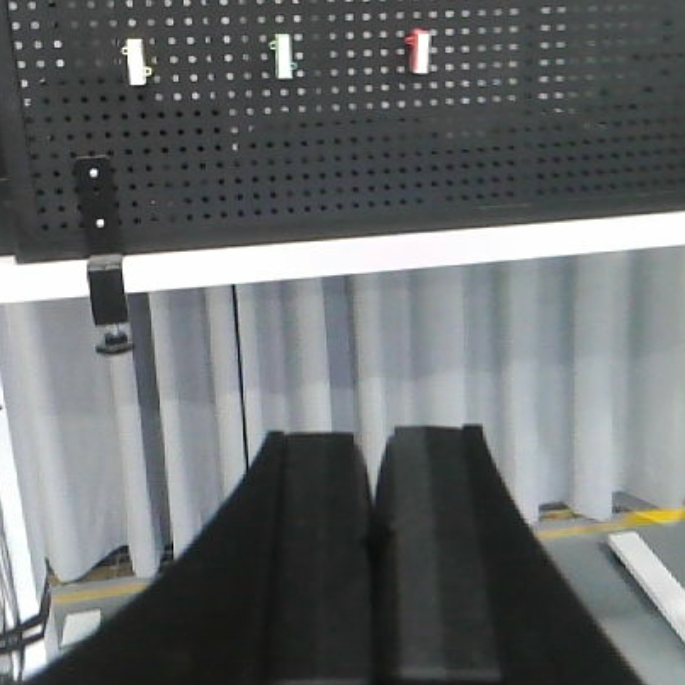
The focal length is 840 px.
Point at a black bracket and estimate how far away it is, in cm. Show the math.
Pixel: (90, 169)
Edge pixels: (92, 157), (116, 354)
Apparent size = sqrt((116 - 92)**2 + (354 - 157)**2) = 198 px
Actual size ~ 18.3 cm
Depth = focal length * actual size / apparent size = 840 * 18.3 / 198 = 77.6 cm
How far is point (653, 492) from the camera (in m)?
1.837
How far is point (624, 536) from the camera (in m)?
1.727
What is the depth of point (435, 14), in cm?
78.2
